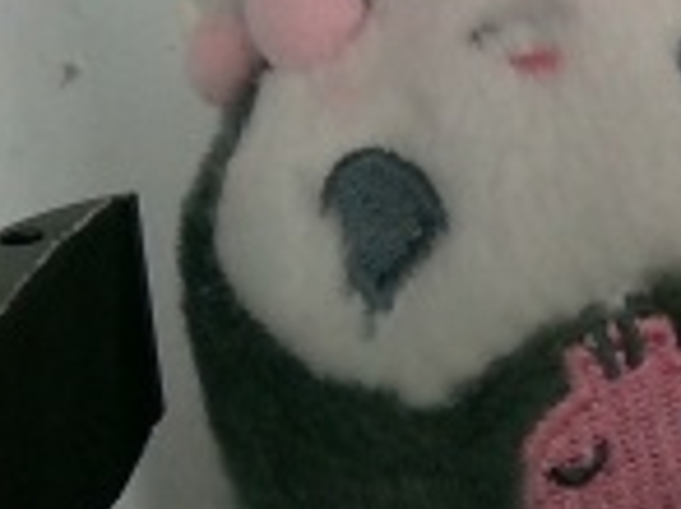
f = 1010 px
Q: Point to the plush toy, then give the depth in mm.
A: x=553, y=289, 65 mm
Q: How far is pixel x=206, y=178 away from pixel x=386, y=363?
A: They're about 22 mm apart.
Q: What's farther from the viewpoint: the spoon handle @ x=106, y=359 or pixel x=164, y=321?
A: I don't see any spoon handle in this image.
